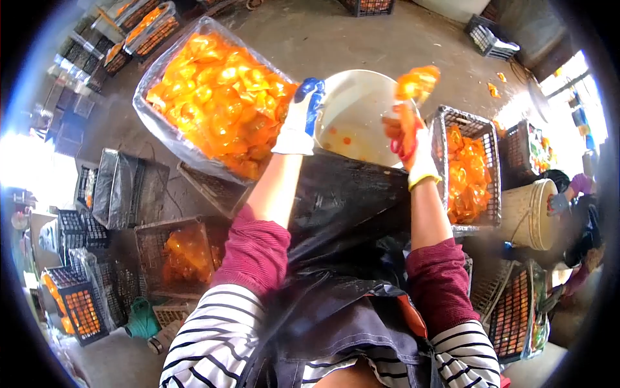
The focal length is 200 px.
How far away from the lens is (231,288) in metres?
0.191

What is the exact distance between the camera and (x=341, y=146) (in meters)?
0.812

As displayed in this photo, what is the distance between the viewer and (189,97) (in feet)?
1.349

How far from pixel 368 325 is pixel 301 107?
1.109 feet

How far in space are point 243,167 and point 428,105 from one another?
40.20 inches

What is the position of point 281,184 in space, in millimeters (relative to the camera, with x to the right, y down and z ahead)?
(-50, -7, 325)

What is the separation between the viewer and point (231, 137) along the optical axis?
1.652ft

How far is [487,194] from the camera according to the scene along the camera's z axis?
564 mm

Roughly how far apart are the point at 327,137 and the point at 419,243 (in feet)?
1.947

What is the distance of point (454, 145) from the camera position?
63.6 centimetres

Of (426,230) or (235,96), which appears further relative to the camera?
(235,96)

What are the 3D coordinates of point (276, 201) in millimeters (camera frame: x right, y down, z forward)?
(-56, 20, 320)

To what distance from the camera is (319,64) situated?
0.916 metres

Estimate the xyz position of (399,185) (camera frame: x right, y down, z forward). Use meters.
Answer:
(0.174, -0.006, 0.367)

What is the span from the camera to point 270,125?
51.3cm

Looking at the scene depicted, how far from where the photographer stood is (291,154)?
1.101 feet

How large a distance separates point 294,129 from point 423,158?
0.240m

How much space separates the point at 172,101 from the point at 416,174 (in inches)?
23.36

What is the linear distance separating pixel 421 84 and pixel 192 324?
1.726ft
